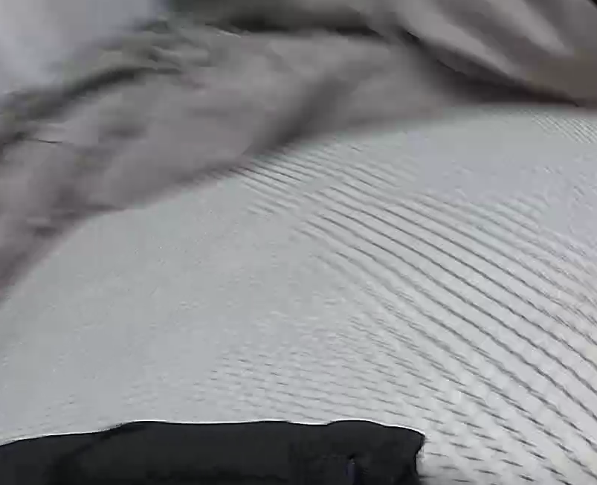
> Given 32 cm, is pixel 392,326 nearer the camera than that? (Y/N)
Y.
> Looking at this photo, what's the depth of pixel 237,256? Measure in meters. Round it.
The depth is 0.36 m.
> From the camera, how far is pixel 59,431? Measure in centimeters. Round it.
I'd estimate 27 cm.
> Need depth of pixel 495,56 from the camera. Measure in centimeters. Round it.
It's about 33 cm away.
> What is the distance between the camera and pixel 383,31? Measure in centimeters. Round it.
Close to 40 cm.
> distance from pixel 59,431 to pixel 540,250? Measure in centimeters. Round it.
The distance is about 33 cm.
